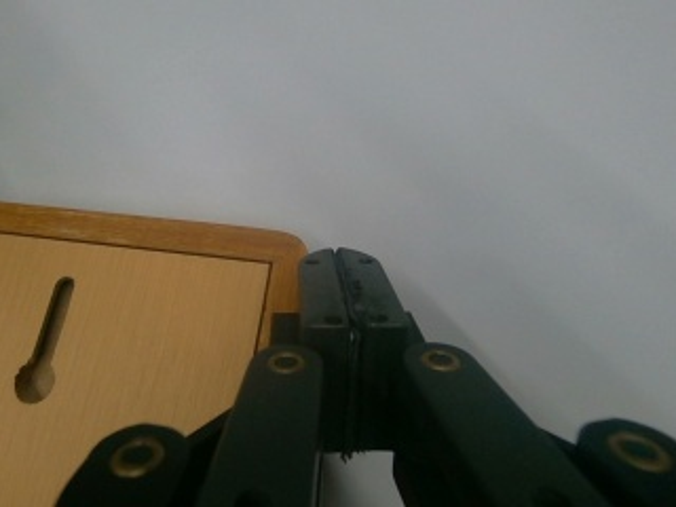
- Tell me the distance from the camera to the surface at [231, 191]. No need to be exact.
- Maybe 14 cm.
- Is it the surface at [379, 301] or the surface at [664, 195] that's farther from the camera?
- The surface at [664, 195] is the more distant one.
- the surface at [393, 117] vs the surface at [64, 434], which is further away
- The surface at [393, 117] is more distant.
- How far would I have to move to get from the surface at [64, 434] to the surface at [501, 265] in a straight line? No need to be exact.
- Straight line: 11 cm.
